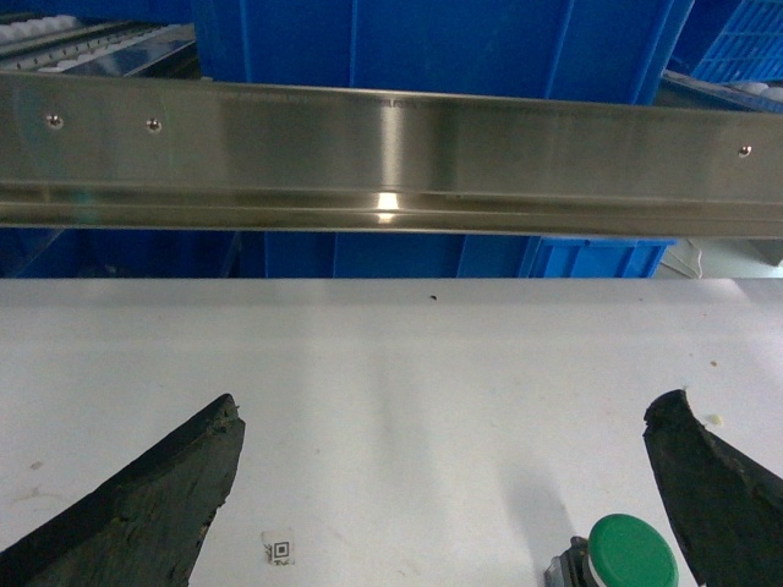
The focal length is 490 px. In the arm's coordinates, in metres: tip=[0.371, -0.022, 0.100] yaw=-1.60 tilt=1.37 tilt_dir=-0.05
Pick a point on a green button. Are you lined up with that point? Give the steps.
Green button: pixel (630, 554)
Spot straight below the gripper: below the picture
Offset right in the picture ≈ 0.101 m
Offset up in the picture ≈ 0.025 m
Picture right, in the arm's axes = (cos(yaw), sin(yaw)) = (cos(-1.60), sin(-1.60)) = (-0.029, -1.000)
Picture up, in the arm's axes = (-sin(yaw), cos(yaw)) = (1.000, -0.029)
Move = offset right × picture right + offset up × picture up = 0.101 × (-0.029, -1.000) + 0.025 × (1.000, -0.029) = (0.022, -0.102) m
Goal = tip + move = (0.371, -0.022) + (0.022, -0.102) = (0.393, -0.124) m
Length of the move = √(0.022² + (-0.102)²) = 0.104 m
Lined up (within 0.02 m)? 0.104 ≥ 0.02, so no
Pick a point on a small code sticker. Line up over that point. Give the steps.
Small code sticker: pixel (280, 552)
Spot straight below the gripper: below the picture
Offset right in the picture ≈ -0.058 m
Offset up in the picture ≈ 0.048 m
Picture right, in the arm's axes = (cos(yaw), sin(yaw)) = (cos(-1.60), sin(-1.60)) = (-0.029, -1.000)
Picture up, in the arm's axes = (-sin(yaw), cos(yaw)) = (1.000, -0.029)
Move = offset right × picture right + offset up × picture up = -0.058 × (-0.029, -1.000) + 0.048 × (1.000, -0.029) = (0.050, 0.057) m
Goal = tip + move = (0.371, -0.022) + (0.050, 0.057) = (0.421, 0.035) m
Length of the move = √(0.050² + 0.057²) = 0.076 m
Lined up already (within 0.02 m)? 0.076 ≥ 0.02, so no
